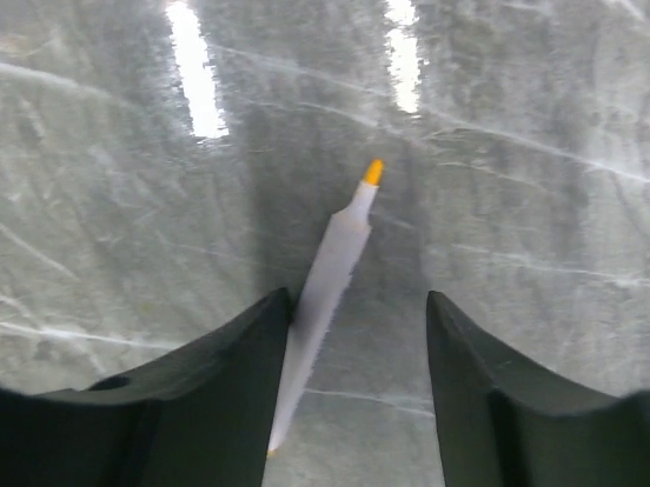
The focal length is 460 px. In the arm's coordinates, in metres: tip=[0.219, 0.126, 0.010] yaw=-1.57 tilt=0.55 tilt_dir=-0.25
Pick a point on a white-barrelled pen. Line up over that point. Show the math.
White-barrelled pen: at (346, 235)
Going straight down, the gripper lands at: (355, 293)
Offset right in the picture ≈ -0.003 m
Offset up in the picture ≈ 0.021 m
Picture right, in the arm's axes = (cos(yaw), sin(yaw)) = (cos(-1.57), sin(-1.57)) = (0.001, -1.000)
Picture up, in the arm's axes = (-sin(yaw), cos(yaw)) = (1.000, 0.001)
Move = offset right × picture right + offset up × picture up = -0.003 × (0.001, -1.000) + 0.021 × (1.000, 0.001) = (0.021, 0.003) m
Goal = tip + move = (0.219, 0.126) + (0.021, 0.003) = (0.240, 0.129) m
Distance to move = √(0.021² + 0.003²) = 0.021 m
Already lined up (within 0.02 m)? 0.021 ≥ 0.02, so no
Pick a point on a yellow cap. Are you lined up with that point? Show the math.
Yellow cap: at (372, 174)
Going straight down, the gripper lands at: (355, 293)
Offset right in the picture ≈ 0.005 m
Offset up in the picture ≈ 0.040 m
Picture right, in the arm's axes = (cos(yaw), sin(yaw)) = (cos(-1.57), sin(-1.57)) = (0.001, -1.000)
Picture up, in the arm's axes = (-sin(yaw), cos(yaw)) = (1.000, 0.001)
Move = offset right × picture right + offset up × picture up = 0.005 × (0.001, -1.000) + 0.040 × (1.000, 0.001) = (0.040, -0.005) m
Goal = tip + move = (0.219, 0.126) + (0.040, -0.005) = (0.259, 0.121) m
Distance to move = √(0.040² + (-0.005)²) = 0.040 m
Lined up (within 0.02 m)? 0.040 ≥ 0.02, so no
